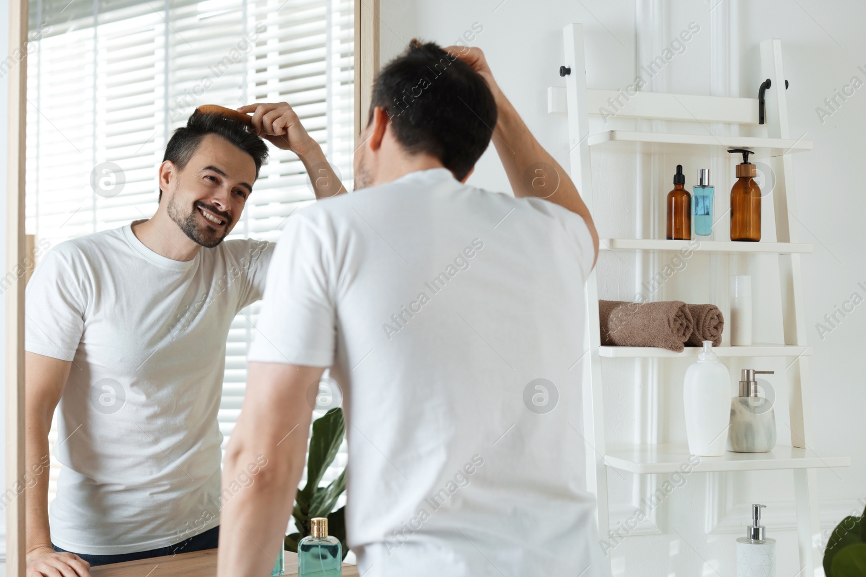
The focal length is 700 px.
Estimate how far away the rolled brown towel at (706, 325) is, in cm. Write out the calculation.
Edge pixels: (701, 304), (701, 346)
Real size ≈ 8.4 cm
Size in pixels = 346 − 304 = 42 px
Distance = focal length × real size / size in pixels = 700 × 8.4 / 42 = 140.0 cm
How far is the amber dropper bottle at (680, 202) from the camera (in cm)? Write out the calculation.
Edge pixels: (679, 164), (678, 239)
Real size ≈ 15.8 cm
Size in pixels = √((679 − 678)² + (239 − 164)²) = 75 px
Distance = focal length × real size / size in pixels = 700 × 15.8 / 75 = 147.5 cm
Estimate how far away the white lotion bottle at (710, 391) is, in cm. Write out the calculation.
Edge pixels: (707, 340), (707, 456)
Real size ≈ 22.7 cm
Size in pixels = 456 − 340 = 116 px
Distance = focal length × real size / size in pixels = 700 × 22.7 / 116 = 137.0 cm
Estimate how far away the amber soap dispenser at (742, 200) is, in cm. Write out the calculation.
Edge pixels: (744, 149), (746, 241)
Real size ≈ 19.8 cm
Size in pixels = √((746 − 744)² + (241 − 149)²) = 92 px
Distance = focal length × real size / size in pixels = 700 × 19.8 / 92 = 150.7 cm
